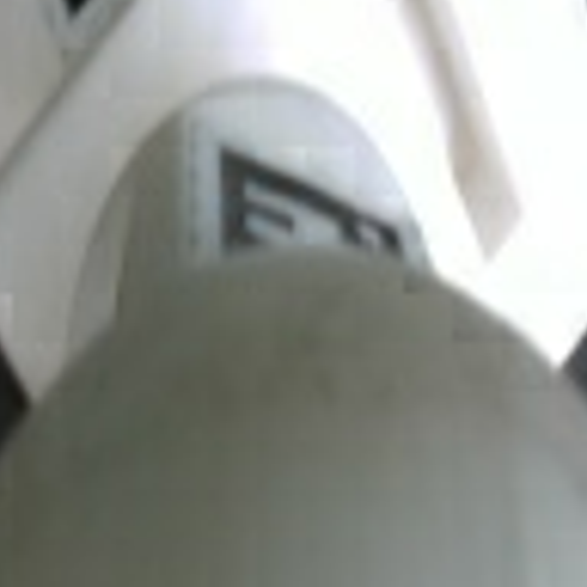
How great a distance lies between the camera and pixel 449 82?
0.601 feet

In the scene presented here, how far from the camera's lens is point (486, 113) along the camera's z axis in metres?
0.178

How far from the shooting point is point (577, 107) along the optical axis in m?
0.180

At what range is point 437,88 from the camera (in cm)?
18.4

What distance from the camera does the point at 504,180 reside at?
7.16 inches

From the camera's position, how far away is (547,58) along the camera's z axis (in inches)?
6.89

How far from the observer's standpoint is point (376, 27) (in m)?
0.150

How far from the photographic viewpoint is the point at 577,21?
175 millimetres

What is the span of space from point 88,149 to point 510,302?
0.278 feet

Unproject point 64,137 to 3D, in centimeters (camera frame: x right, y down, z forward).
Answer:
(-3.5, -1.3, 14.3)

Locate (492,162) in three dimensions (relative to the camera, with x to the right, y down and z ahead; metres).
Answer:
(0.037, -0.014, 0.183)

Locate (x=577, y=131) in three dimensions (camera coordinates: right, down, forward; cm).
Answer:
(5.2, -1.7, 18.1)

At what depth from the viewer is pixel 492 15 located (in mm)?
171
